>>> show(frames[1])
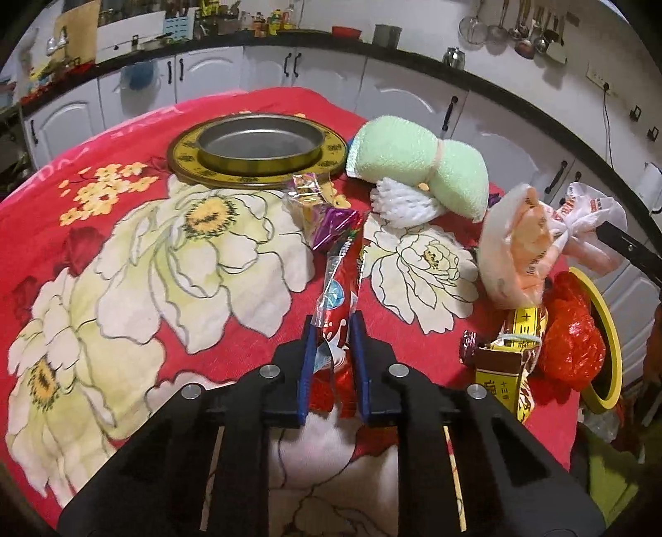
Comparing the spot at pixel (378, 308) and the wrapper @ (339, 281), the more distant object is the spot at pixel (378, 308).
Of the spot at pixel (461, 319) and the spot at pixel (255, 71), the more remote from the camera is the spot at pixel (255, 71).
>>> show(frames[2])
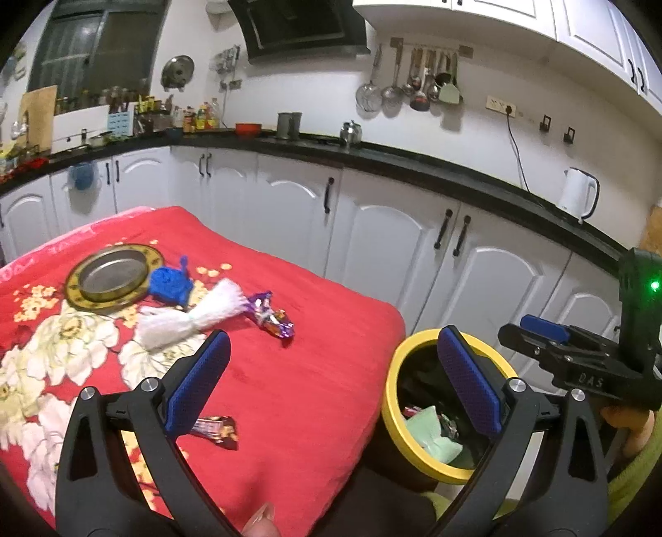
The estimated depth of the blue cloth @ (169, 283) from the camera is 296 mm.
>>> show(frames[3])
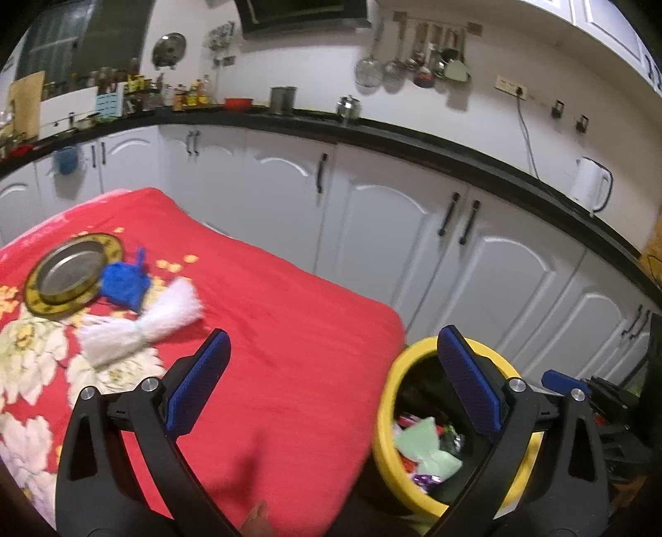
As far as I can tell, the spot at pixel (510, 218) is 521 mm from the camera.
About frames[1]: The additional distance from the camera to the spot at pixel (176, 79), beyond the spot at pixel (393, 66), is 186 mm.
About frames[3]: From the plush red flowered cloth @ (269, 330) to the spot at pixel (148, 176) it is 1527 mm.
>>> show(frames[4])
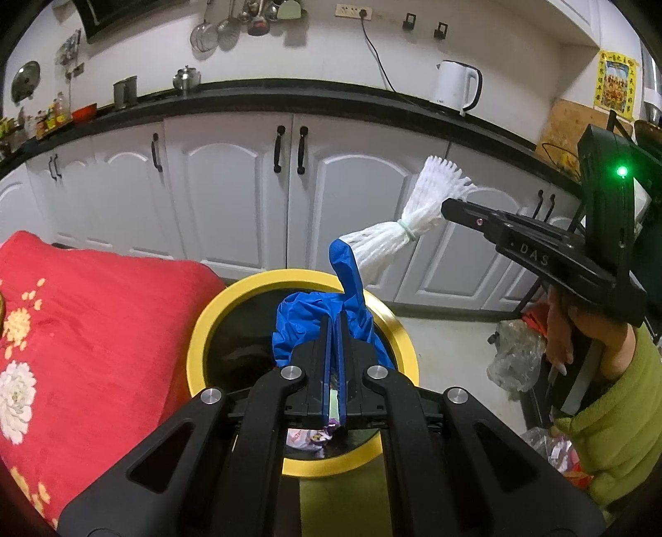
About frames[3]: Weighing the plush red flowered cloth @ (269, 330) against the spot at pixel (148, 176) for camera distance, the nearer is the plush red flowered cloth @ (269, 330).
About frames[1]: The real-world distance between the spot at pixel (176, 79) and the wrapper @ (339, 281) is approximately 1423 mm.
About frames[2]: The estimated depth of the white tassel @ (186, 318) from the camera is 260 mm.
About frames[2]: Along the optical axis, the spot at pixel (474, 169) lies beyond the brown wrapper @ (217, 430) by 861 mm.
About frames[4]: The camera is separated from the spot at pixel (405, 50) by 758 mm.
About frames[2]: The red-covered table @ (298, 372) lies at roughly 255 mm from the camera.
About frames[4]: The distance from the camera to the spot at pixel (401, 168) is 595 mm.
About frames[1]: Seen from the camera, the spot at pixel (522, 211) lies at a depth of 118 mm.
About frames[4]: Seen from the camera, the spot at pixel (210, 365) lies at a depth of 255 mm.
